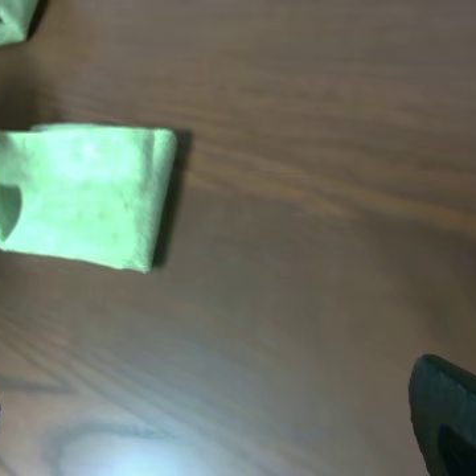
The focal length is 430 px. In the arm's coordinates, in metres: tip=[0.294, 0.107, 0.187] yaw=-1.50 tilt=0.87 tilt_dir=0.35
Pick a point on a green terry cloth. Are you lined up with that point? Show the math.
Green terry cloth: at (70, 200)
Where the gripper would land if lowered vertically: (292, 406)
Offset right in the picture: about -0.158 m
Offset up in the picture: about 0.155 m
Picture right, in the arm's axes = (cos(yaw), sin(yaw)) = (cos(-1.50), sin(-1.50)) = (0.071, -0.997)
Picture up, in the arm's axes = (-sin(yaw), cos(yaw)) = (0.997, 0.071)
Move = offset right * picture right + offset up * picture up = -0.158 * (0.071, -0.997) + 0.155 * (0.997, 0.071) = (0.143, 0.169) m
Goal = tip + move = (0.294, 0.107) + (0.143, 0.169) = (0.437, 0.276) m
Length of the move = sqrt(0.143^2 + 0.169^2) = 0.221 m
Lined up (within 0.02 m)? 0.221 >= 0.02, so no
